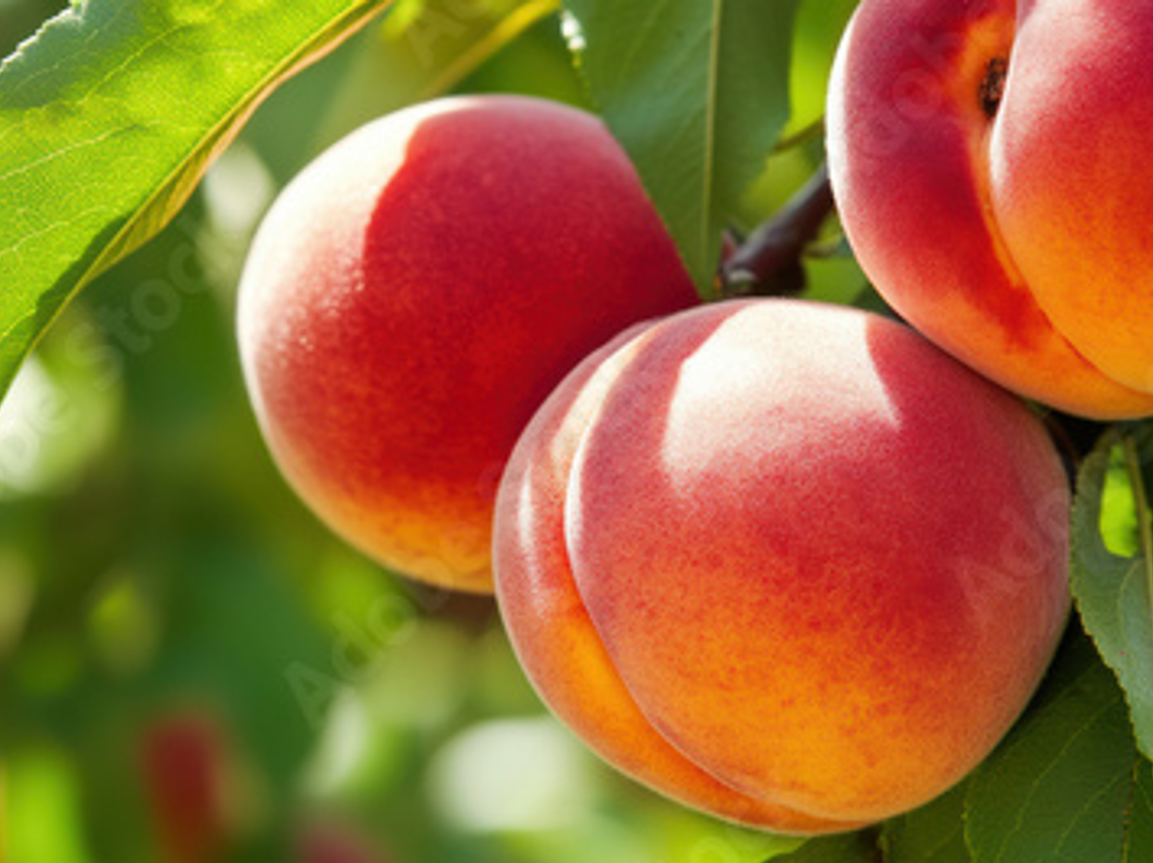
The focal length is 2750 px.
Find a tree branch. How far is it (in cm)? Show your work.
Location: (780, 242)
Endpoints: (737, 294), (828, 183)
Size in pixels = √((828 − 737)² + (294 − 183)²) = 144 px
Physical size ≈ 2.1 cm
Distance = focal length × physical size / size in pixels = 2750 × 2.1 / 144 = 40.1 cm
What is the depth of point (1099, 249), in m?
0.323
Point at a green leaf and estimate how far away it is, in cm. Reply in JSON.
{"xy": [1128, 620], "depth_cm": 33.9}
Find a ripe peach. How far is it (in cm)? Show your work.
Location: (783, 561)
Endpoints: (496, 509), (1063, 613)
Size in pixels = √((1063 − 496)² + (613 − 509)²) = 576 px
Physical size ≈ 7.0 cm
Distance = focal length × physical size / size in pixels = 2750 × 7.0 / 576 = 33.4 cm
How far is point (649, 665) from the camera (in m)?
0.334
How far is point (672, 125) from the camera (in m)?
0.381
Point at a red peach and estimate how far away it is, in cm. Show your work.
Location: (438, 314)
Endpoints: (320, 516), (561, 105)
Size in pixels = √((561 − 320)² + (516 − 105)²) = 476 px
Physical size ≈ 6.7 cm
Distance = focal length × physical size / size in pixels = 2750 × 6.7 / 476 = 38.7 cm
